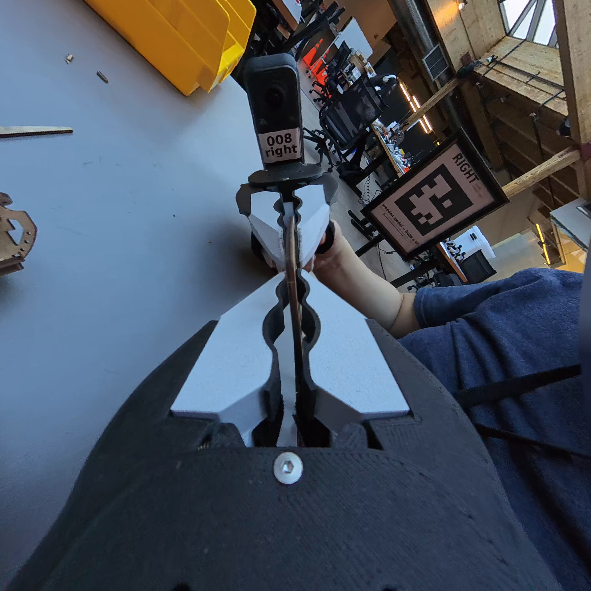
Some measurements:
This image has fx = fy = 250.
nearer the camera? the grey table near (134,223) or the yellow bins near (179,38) the grey table
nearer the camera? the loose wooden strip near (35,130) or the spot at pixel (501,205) the loose wooden strip near (35,130)
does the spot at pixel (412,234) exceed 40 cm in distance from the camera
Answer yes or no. yes
